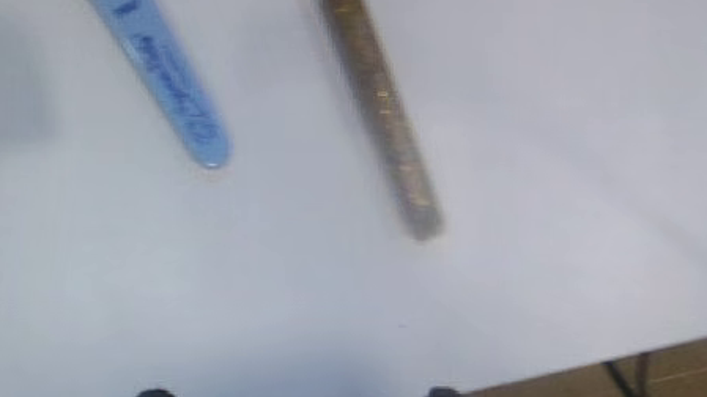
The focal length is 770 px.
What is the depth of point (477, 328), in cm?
32.3
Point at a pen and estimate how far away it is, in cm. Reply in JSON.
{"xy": [345, 11], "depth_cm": 27.3}
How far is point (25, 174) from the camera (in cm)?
25.4
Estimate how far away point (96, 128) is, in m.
0.260
